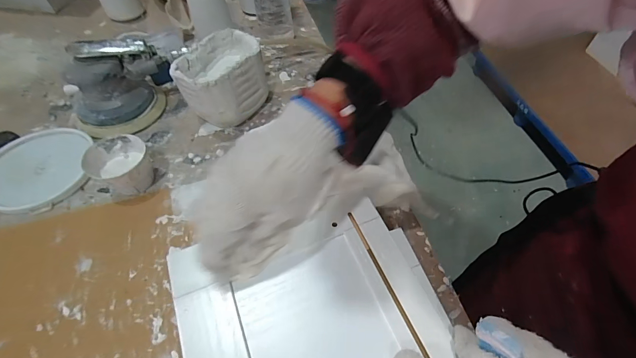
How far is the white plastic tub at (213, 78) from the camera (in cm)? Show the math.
Endpoints: (179, 91), (259, 42)
True size ≈ 12.9 cm
Size in pixels = √((259 - 179)² + (91 - 42)²) = 94 px
Focal length ≈ 320 px
Distance from the camera = focal length · true size / size in pixels = 320 · 12.9 / 94 = 43.9 cm
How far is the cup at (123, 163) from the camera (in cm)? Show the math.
Endpoints: (81, 167), (154, 167)
True size ≈ 8.4 cm
Size in pixels = 154 - 81 = 73 px
Distance from the camera = focal length · true size / size in pixels = 320 · 8.4 / 73 = 36.8 cm
